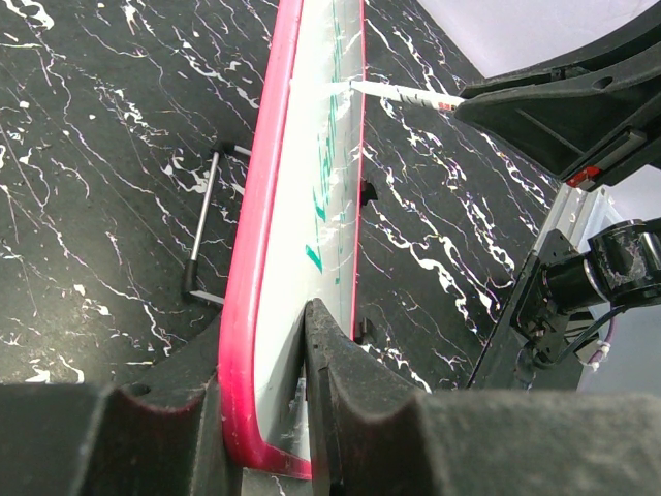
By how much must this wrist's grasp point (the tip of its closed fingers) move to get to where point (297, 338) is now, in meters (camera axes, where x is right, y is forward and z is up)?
(0.010, -0.027, -0.005)

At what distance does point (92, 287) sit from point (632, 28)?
36.6cm

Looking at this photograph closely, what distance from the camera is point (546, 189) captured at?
2.281 feet

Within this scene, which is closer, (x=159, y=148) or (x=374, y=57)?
(x=159, y=148)

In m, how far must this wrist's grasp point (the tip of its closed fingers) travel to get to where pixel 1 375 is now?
0.214

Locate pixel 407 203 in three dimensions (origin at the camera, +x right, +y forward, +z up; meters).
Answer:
(0.084, 0.511, 0.050)

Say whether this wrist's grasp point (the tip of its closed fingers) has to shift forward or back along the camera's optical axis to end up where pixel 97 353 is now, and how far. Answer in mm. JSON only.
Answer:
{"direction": "forward", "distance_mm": 133}

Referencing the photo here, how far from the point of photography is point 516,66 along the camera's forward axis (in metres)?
0.718

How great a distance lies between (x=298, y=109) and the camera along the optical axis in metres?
0.114

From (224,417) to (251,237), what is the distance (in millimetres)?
36

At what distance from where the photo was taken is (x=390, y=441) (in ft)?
0.106

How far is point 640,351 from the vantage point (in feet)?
2.157

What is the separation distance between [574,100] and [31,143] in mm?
360

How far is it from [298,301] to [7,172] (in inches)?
11.16

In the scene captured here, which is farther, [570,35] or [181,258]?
[570,35]

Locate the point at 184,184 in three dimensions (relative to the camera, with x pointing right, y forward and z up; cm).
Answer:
(-12.3, 36.4, 5.3)

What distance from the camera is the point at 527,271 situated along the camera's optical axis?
1.907 ft

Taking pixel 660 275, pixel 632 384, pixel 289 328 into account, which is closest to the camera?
pixel 289 328

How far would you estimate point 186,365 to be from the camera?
3.34 inches

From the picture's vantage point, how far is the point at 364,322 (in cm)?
41.0

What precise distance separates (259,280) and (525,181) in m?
0.657

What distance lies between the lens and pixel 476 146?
63.4 cm

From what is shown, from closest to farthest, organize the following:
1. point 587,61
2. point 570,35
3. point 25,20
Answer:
1. point 587,61
2. point 25,20
3. point 570,35

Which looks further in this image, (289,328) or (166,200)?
(166,200)

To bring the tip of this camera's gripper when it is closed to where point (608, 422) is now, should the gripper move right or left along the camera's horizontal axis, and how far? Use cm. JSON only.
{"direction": "right", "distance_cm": 4.0}

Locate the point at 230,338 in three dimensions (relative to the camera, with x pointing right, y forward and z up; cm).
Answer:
(-1.9, 8.3, -1.7)

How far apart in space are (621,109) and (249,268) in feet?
0.848
